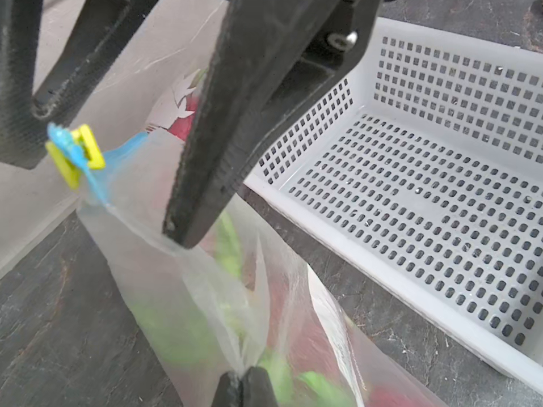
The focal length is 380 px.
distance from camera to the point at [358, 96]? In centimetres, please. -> Around 51.0 cm
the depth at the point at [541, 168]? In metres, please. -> Around 0.412 m
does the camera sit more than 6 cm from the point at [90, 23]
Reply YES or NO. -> YES
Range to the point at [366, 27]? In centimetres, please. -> Around 10.4 cm
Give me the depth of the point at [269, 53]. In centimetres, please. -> Around 7.1 cm
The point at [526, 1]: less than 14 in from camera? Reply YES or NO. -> NO
